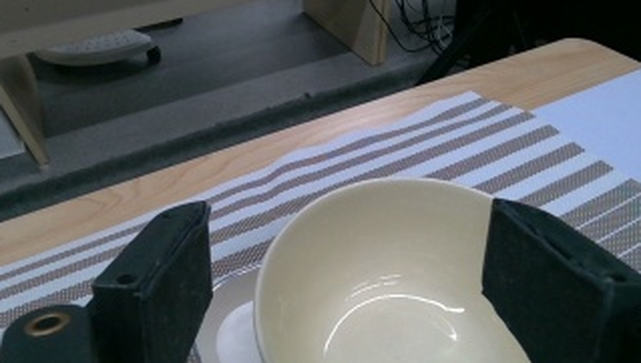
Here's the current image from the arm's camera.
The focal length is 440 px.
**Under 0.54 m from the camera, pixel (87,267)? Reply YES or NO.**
YES

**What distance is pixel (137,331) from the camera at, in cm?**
6.4 cm

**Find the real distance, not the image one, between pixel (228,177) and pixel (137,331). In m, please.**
0.269 m

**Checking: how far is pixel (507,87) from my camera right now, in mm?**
412 mm

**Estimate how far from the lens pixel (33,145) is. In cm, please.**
119.3 cm

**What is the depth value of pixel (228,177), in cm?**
32.8 cm

